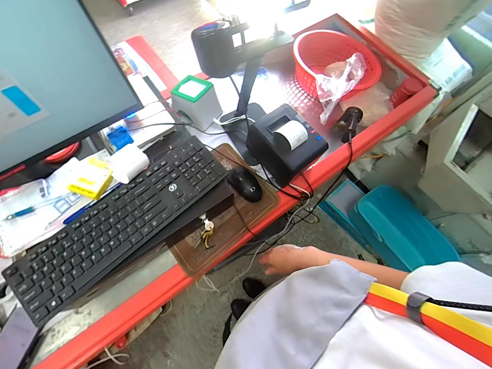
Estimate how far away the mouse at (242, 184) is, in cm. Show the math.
Endpoints: (231, 169), (261, 199)
Real span ~ 11.5 cm
Apparent span = sqrt((261 - 231)**2 + (199 - 169)**2) = 42 px
Focal length ~ 220 px
Distance from the camera = focal length * real span / apparent span = 220 * 11.5 / 42 = 60.2 cm
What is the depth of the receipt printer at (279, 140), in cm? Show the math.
Endpoints: (261, 118), (306, 168)
Real span ~ 17.9 cm
Apparent span = sqrt((306 - 261)**2 + (168 - 118)**2) = 67 px
Distance from the camera = focal length * real span / apparent span = 220 * 17.9 / 67 = 58.8 cm
